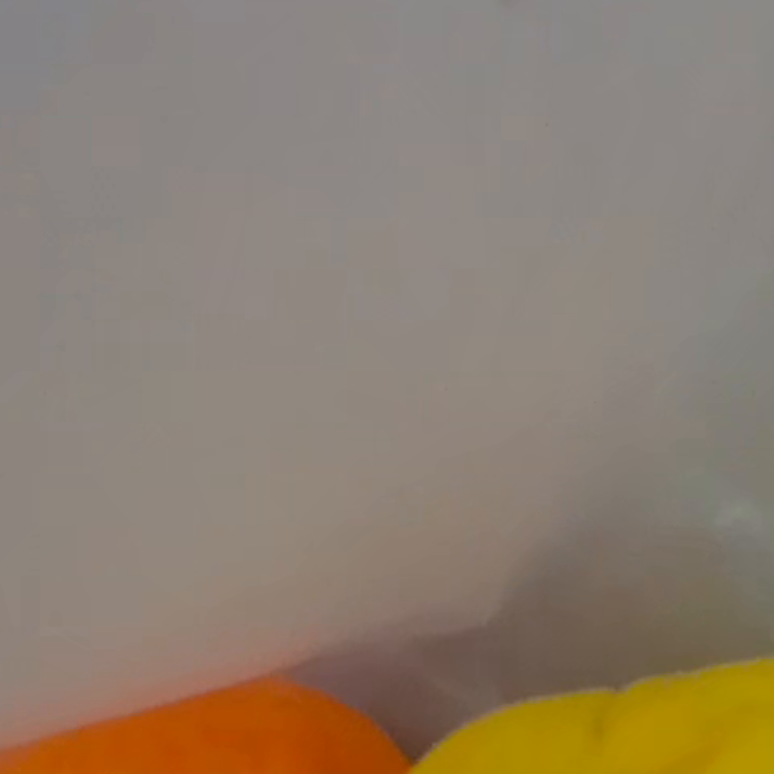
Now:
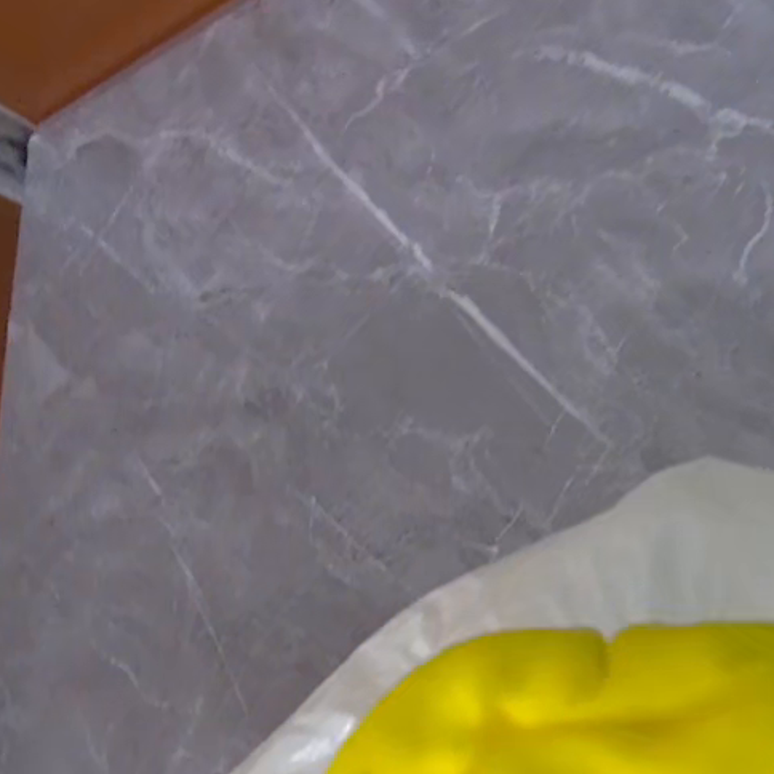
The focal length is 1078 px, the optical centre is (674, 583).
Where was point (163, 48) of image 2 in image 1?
out of view
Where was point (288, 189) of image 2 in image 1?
out of view
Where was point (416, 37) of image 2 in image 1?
out of view
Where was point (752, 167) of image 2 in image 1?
out of view
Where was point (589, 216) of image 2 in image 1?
out of view
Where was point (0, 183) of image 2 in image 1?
out of view
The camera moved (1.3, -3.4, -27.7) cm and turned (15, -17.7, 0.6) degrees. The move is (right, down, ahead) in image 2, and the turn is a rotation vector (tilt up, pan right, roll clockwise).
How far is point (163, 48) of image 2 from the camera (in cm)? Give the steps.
In image 1: out of view, so can't triangulate
Estimated depth ~ 70.1 cm
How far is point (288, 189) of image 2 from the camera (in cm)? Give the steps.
In image 1: out of view, so can't triangulate
Estimated depth ~ 59.9 cm
